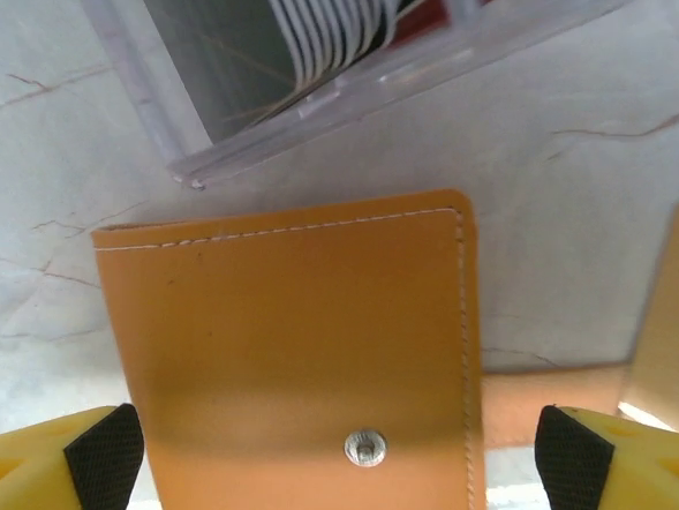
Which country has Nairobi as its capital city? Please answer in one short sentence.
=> Nairobi is the capital city of Kenya.
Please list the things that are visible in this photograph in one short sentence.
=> The photograph shows a brown stitched leather-like item with a metal stud, part of a clear plastic container with white strands, a tan strip, part of a tan object at the right edge, and a marbled surface.
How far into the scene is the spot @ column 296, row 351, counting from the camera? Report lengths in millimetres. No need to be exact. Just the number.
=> 91
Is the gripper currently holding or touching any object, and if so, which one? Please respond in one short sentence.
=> The gripper does not appear to be holding anything, as its fingers are apart.
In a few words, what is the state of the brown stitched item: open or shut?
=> It is shut.
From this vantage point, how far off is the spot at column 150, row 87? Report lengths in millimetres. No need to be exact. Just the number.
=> 90
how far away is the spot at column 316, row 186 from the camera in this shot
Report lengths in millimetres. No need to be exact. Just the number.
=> 96
